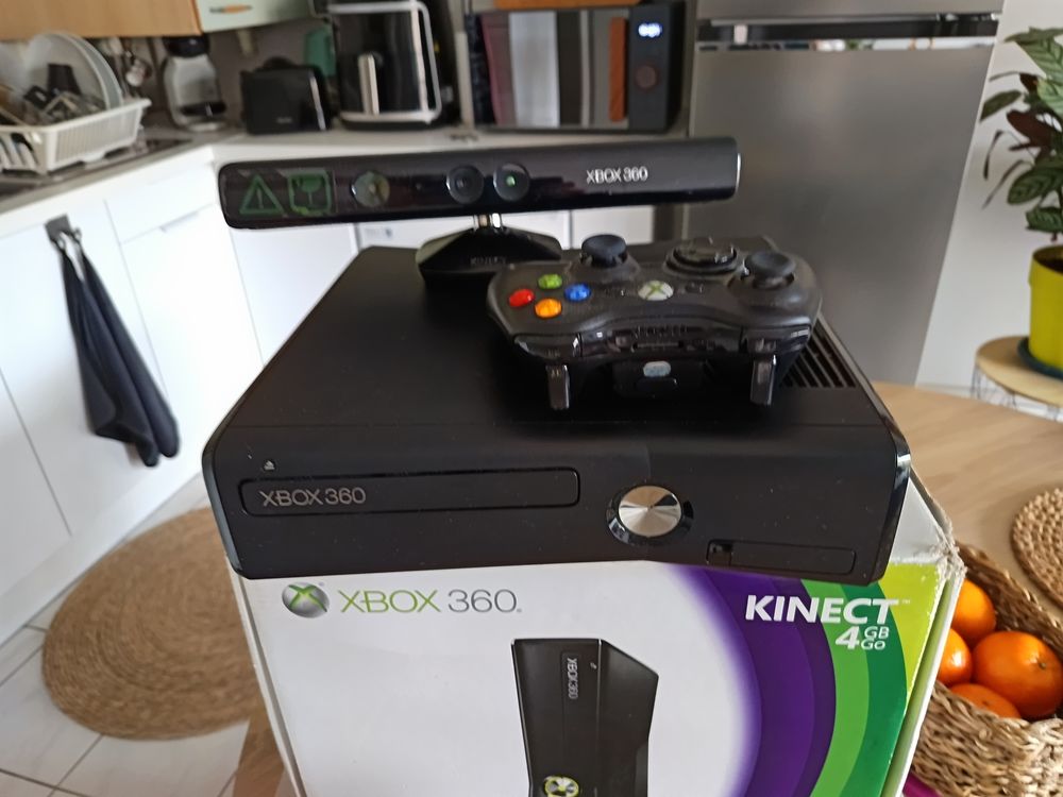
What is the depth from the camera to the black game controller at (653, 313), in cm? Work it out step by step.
Opposite edges: (487, 309), (821, 302)
Physical size parallel to the image plane ≈ 15.3 cm
Size in pixels = √((821 - 487)² + (309 - 302)²) = 334 px
Focal length ≈ 740 px
Distance from the camera = focal length × physical size / size in pixels = 740 × 15.3 / 334 = 33.9 cm
